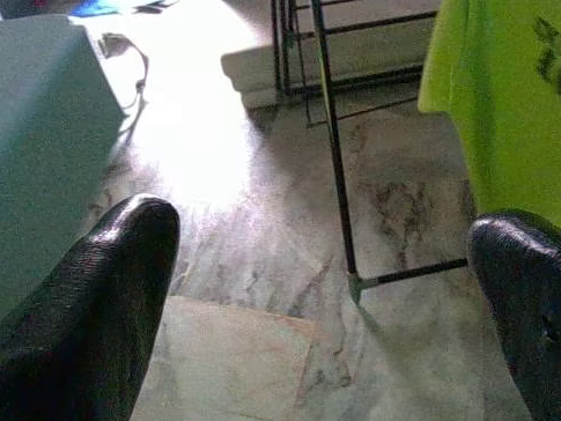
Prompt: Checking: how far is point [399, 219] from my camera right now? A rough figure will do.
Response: It's about 103 cm away.

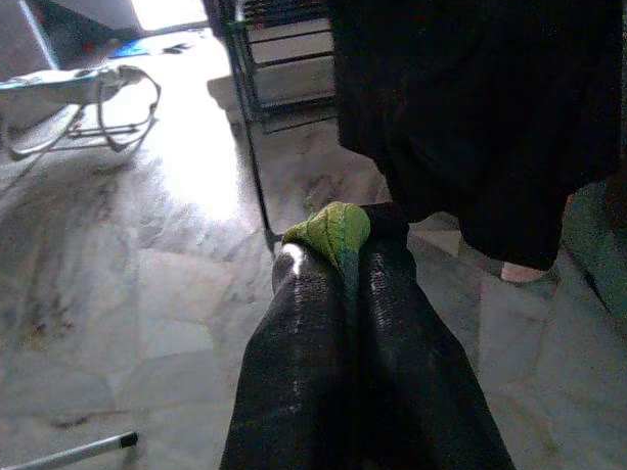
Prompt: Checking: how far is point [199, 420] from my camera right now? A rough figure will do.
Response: It's about 79 cm away.

